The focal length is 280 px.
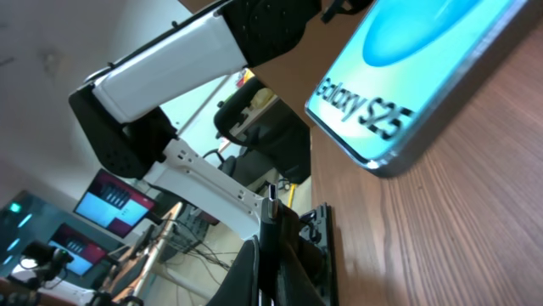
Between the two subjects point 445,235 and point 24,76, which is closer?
point 445,235

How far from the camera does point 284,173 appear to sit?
166.7cm

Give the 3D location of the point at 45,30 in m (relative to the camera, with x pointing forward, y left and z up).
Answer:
(2.569, 2.107, 1.149)

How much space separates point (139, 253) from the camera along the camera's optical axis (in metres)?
1.755

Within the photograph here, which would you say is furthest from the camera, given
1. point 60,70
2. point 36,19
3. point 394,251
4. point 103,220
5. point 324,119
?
point 60,70

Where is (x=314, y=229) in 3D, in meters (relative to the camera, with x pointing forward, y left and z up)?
(0.550, -0.091, -0.155)

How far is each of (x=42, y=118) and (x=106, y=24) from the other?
4.442 ft

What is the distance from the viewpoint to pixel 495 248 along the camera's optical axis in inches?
12.82

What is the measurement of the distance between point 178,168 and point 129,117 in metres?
0.090

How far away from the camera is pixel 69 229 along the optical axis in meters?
1.928

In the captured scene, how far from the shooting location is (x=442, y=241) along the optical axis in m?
0.378

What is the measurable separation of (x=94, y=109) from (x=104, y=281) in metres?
2.306

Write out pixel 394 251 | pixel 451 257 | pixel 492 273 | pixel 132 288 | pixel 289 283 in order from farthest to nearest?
pixel 132 288
pixel 394 251
pixel 451 257
pixel 492 273
pixel 289 283

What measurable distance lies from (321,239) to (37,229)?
420.3 cm

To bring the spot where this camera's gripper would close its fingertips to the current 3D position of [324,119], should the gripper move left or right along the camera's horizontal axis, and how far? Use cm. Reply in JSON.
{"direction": "right", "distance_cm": 2.0}

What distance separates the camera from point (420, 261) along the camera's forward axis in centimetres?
38.5

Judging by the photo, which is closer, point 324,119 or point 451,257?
point 324,119

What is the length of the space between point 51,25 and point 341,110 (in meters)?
3.414

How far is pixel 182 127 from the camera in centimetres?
314.0

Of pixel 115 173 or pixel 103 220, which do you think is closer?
pixel 115 173

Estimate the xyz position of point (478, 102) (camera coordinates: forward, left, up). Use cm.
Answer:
(47.4, -36.4, 8.7)

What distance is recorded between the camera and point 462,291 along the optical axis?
32.4cm

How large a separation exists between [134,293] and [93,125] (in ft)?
4.374

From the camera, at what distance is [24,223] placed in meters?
3.341

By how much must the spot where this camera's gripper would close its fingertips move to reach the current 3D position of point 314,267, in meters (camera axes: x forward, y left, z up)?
(0.376, -0.078, -0.162)

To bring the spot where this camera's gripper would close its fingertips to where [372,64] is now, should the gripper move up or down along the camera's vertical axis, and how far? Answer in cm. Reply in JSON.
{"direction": "up", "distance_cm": 6.3}

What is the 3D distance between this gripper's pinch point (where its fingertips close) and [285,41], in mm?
190
